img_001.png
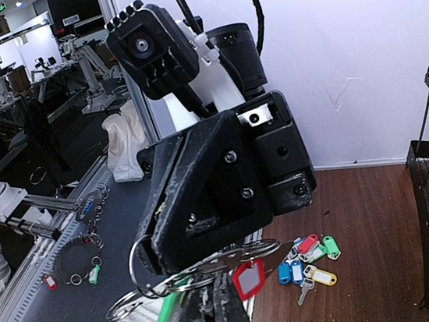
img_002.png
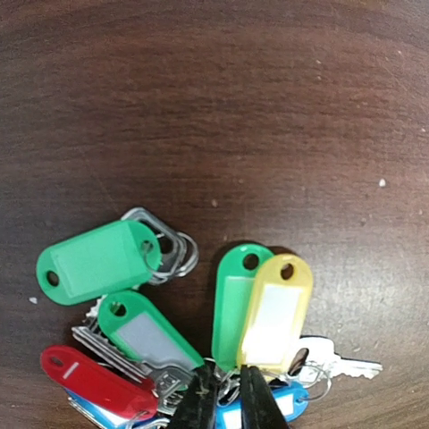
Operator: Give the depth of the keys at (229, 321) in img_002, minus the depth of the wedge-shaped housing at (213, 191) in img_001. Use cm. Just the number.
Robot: -3.5
